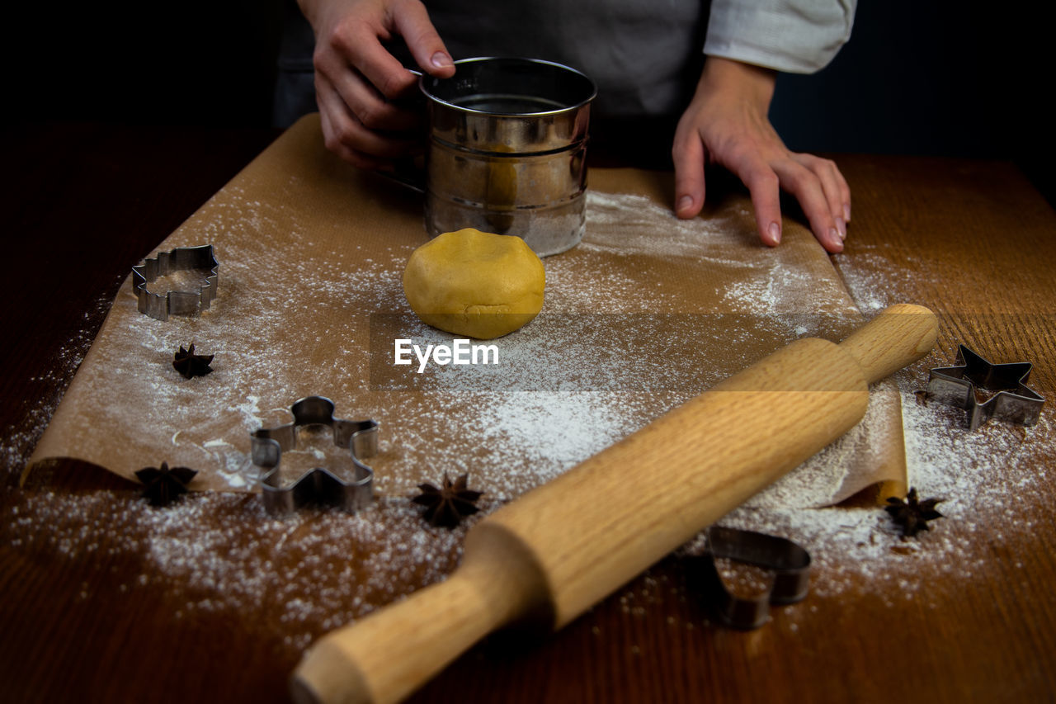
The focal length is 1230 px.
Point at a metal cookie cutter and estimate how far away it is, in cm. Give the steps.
Pixel: (317, 475)
Opposite edges: (255, 464), (376, 451)
Size in pixels = sqrt((376 - 255)^2 + (464 - 451)^2) = 122 px
Actual size: about 5.2 cm
Depth = focal length * actual size / size in pixels = 1230 * 5.2 / 122 = 52.4 cm
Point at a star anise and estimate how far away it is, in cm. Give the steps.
Pixel: (448, 501)
Opposite edges: (412, 500), (479, 497)
Size in pixels = sqrt((479 - 412)^2 + (500 - 497)^2) = 67 px
Actual size: about 2.9 cm
Depth = focal length * actual size / size in pixels = 1230 * 2.9 / 67 = 53.2 cm
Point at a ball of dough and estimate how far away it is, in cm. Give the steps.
Pixel: (475, 283)
Opposite edges: (403, 279), (543, 288)
Size in pixels = sqrt((543 - 403)^2 + (288 - 279)^2) = 140 px
Actual size: about 7.2 cm
Depth = focal length * actual size / size in pixels = 1230 * 7.2 / 140 = 63.3 cm
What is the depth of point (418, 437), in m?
0.562
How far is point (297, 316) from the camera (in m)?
0.651
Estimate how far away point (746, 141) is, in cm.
81.1
